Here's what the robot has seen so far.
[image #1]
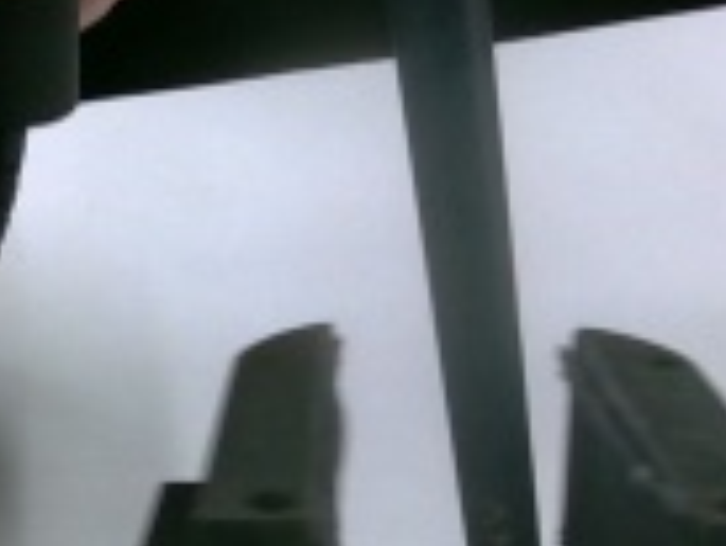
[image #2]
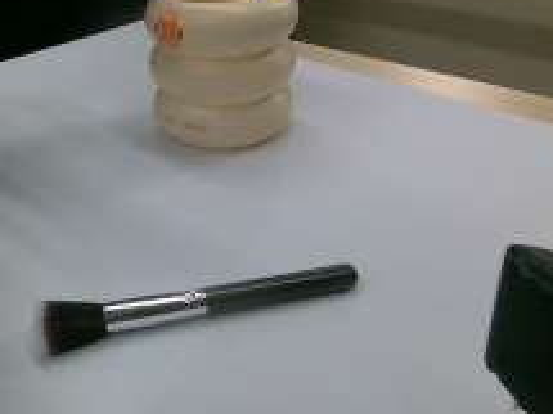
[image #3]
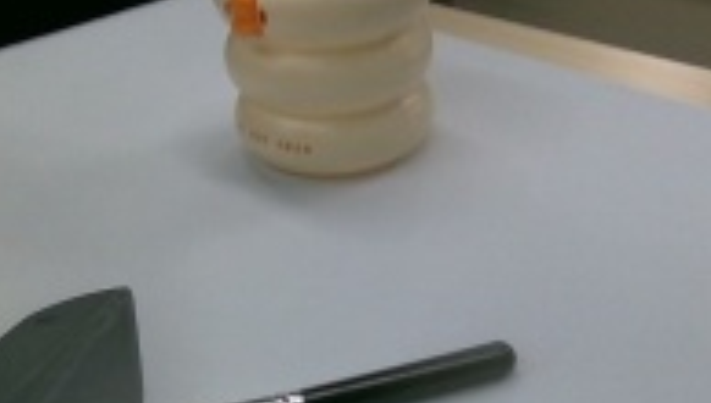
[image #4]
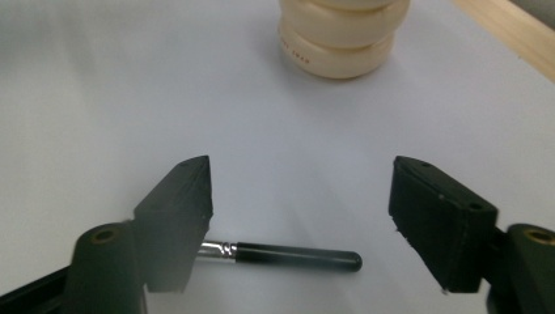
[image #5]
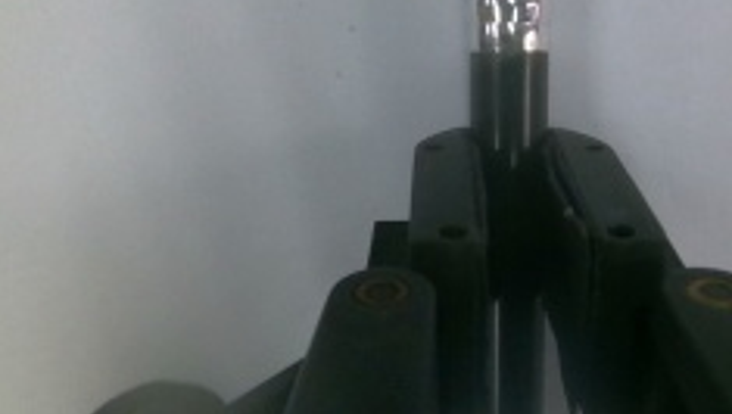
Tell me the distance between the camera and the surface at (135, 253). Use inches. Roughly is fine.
5 in
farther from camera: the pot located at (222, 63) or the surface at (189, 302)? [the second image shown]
The pot located at (222, 63)
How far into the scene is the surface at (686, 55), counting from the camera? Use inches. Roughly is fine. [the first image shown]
20 in
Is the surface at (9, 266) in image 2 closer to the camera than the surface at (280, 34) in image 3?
Yes
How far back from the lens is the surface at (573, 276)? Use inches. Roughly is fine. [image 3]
12 in
